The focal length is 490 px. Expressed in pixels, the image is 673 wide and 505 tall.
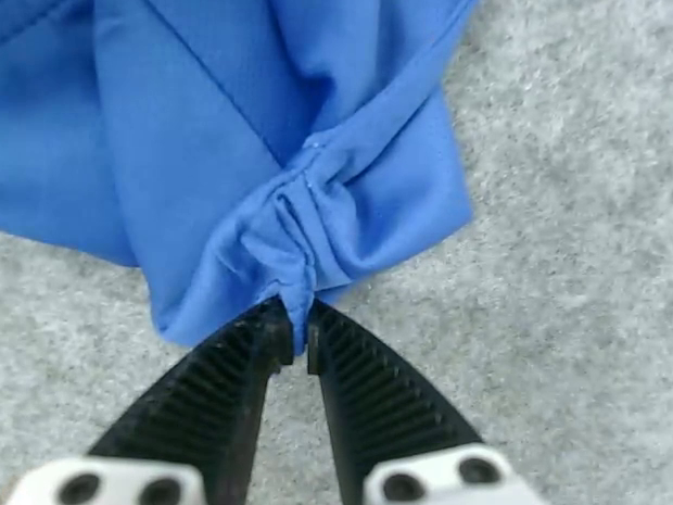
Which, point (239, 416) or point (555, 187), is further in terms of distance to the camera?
point (555, 187)

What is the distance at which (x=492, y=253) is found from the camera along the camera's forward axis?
5.82 inches

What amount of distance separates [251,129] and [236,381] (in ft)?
0.21

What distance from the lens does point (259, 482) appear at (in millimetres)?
164

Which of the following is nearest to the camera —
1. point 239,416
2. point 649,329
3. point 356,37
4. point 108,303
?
point 239,416

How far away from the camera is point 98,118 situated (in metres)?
0.12

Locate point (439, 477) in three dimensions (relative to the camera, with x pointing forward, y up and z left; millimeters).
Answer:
(76, -34, -16)

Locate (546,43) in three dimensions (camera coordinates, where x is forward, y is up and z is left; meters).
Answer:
(0.128, 0.054, -0.054)

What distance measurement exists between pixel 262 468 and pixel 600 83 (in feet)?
0.50

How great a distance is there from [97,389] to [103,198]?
0.197 ft

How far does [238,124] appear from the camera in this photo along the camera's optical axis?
12.5 cm

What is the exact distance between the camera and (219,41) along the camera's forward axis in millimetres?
118

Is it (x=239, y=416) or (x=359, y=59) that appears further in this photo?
(x=359, y=59)

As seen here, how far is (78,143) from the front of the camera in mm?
122

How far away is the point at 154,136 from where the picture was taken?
0.403 feet

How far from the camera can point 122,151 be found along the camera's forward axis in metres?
0.12

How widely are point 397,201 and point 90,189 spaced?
3.10 inches

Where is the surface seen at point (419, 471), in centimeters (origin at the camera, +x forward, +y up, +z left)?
(7.7, -3.4, -1.3)

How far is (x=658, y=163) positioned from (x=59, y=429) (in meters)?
0.20

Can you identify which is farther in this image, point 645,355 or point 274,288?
point 645,355

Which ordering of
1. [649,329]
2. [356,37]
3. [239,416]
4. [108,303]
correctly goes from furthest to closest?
[649,329] → [108,303] → [356,37] → [239,416]

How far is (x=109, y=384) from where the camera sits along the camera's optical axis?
0.15 m

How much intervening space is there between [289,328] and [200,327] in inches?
1.09
